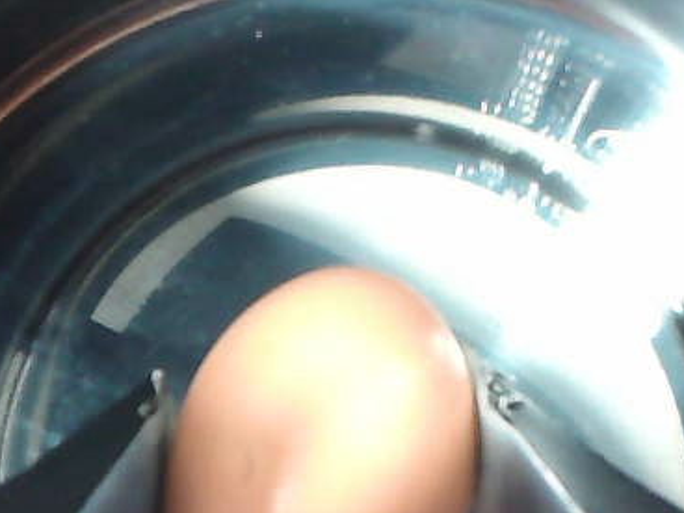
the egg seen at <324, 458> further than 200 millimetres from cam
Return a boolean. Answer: False
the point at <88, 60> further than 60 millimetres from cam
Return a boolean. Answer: True
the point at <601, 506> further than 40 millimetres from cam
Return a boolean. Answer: True
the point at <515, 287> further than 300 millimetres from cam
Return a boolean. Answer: False
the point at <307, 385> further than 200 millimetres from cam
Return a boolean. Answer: False
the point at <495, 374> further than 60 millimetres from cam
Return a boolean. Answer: True
